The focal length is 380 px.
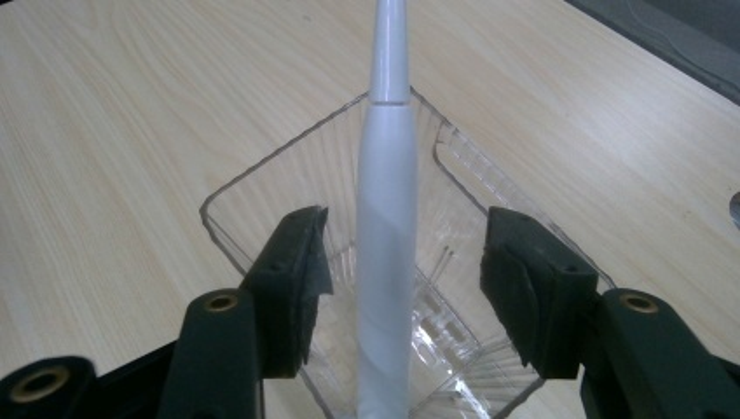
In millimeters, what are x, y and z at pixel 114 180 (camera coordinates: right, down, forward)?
(-175, -20, 258)

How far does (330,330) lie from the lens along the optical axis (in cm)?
21.4

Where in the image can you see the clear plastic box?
[262,178]

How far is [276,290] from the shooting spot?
0.07 meters

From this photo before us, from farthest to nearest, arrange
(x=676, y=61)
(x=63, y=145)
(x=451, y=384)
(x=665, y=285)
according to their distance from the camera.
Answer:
(x=676, y=61)
(x=63, y=145)
(x=665, y=285)
(x=451, y=384)

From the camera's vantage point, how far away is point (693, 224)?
0.25 metres

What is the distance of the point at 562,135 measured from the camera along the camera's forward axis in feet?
0.93

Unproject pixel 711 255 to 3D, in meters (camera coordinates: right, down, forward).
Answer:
(0.218, 0.030, 0.240)

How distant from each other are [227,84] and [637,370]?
314mm

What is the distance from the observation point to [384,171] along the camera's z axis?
0.13m

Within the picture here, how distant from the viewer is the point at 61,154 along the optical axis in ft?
0.88

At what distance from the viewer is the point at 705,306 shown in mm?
225

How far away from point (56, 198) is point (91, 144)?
45mm

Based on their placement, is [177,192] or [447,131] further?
[177,192]

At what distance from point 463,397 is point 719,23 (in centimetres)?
170.5

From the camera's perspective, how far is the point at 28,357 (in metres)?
0.21

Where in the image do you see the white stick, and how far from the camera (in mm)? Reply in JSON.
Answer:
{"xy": [388, 262], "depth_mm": 139}

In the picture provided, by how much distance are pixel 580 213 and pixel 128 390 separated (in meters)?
0.26
